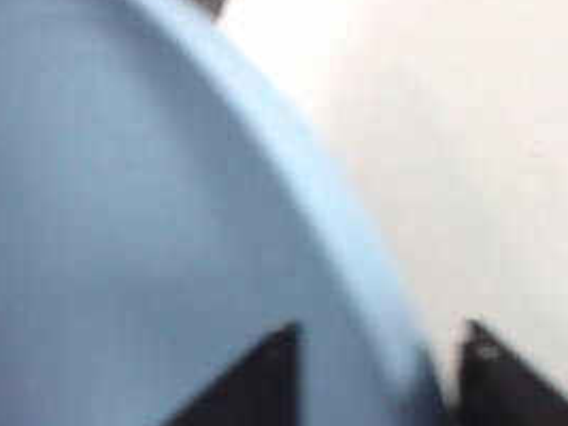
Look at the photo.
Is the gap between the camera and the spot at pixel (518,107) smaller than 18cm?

No.

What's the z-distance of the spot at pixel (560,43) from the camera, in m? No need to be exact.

About 0.24m from the camera.

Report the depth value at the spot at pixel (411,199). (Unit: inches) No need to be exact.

It's 11in away.

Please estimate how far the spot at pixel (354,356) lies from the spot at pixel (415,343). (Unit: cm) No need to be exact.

Roughly 2cm.

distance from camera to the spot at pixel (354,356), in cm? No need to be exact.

I'd estimate 15cm.

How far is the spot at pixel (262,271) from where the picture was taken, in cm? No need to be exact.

17cm.

